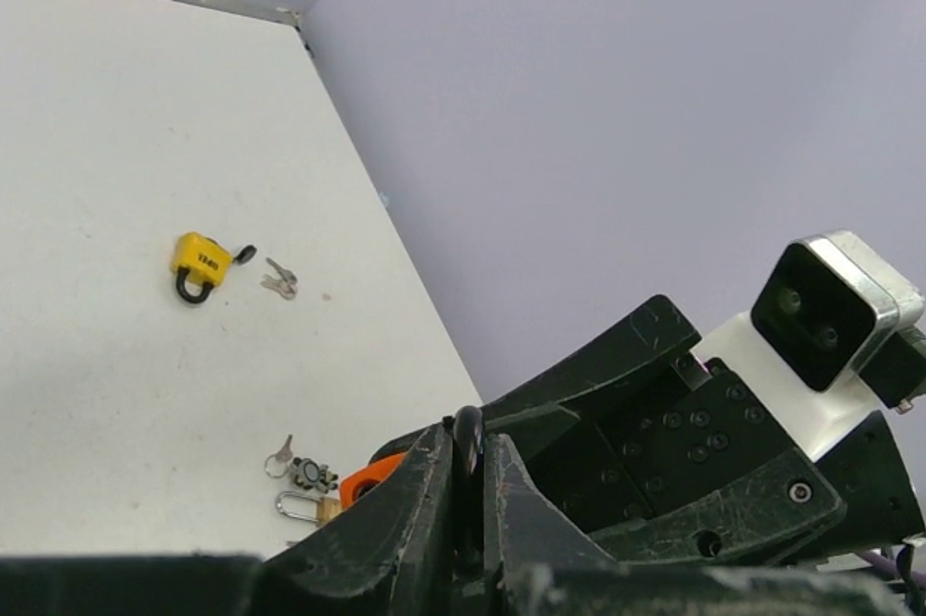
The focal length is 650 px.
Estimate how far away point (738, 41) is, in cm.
69.9
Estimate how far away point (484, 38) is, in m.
0.827
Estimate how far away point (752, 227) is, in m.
0.741
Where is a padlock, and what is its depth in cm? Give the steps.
Pixel: (203, 262)
Opposite edges: (183, 234), (223, 279)
Apparent size = sqrt((223 - 183)^2 + (279 - 234)^2) = 60 px
Physical size ≈ 5.5 cm
Distance = focal length * physical size / apparent size = 650 * 5.5 / 60 = 59.6 cm
